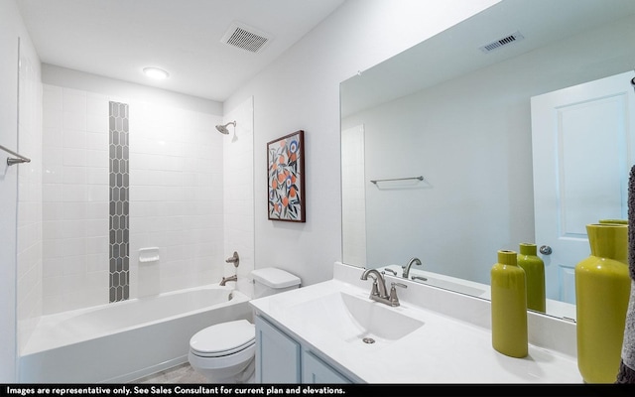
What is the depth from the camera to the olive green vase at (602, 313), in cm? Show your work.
Opposite edges: (599, 223), (603, 382)
True size parallel to the image plane ≈ 38.1 cm
Size in the image = √((603 - 599)² + (382 - 223)²) = 159 px
Focal length ≈ 280 px
Distance = focal length · true size / size in the image = 280 · 38.1 / 159 = 67.1 cm
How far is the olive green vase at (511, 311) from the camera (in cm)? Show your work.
Opposite edges: (507, 250), (510, 357)
True size parallel to the image plane ≈ 31.6 cm
Size in the image = √((510 - 507)² + (357 - 250)²) = 107 px
Distance = focal length · true size / size in the image = 280 · 31.6 / 107 = 82.7 cm
